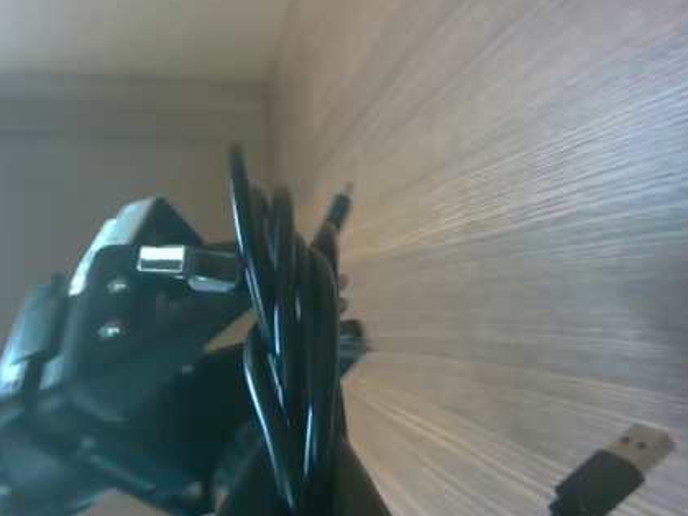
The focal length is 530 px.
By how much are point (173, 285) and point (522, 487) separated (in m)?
0.238

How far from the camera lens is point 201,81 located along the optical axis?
958mm

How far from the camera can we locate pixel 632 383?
23.4cm

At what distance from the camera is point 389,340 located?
0.483m

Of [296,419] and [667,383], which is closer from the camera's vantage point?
[296,419]

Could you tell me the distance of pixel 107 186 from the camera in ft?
2.998

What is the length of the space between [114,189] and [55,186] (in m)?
0.100

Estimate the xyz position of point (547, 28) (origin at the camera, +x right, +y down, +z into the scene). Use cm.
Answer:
(10.1, -11.4, 27.3)

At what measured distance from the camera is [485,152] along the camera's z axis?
33.0 centimetres

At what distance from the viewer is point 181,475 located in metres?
0.182

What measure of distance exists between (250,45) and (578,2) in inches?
27.54

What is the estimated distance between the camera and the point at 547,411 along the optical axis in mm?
285

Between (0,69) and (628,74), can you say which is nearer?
(628,74)

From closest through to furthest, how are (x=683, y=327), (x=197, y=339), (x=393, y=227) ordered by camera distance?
(x=197, y=339) < (x=683, y=327) < (x=393, y=227)

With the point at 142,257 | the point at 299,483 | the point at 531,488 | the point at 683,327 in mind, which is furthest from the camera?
the point at 531,488

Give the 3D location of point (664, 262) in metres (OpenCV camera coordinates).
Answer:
(0.125, 0.002, 0.217)

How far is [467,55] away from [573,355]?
0.640 feet

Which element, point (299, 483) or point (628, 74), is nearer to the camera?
point (299, 483)

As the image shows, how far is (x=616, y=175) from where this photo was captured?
237 millimetres

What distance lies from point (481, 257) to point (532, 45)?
12.3cm

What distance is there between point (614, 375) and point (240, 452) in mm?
166

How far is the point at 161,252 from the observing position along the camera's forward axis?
181 mm

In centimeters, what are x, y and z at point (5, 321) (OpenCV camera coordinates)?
(-57.8, 10.8, 86.6)
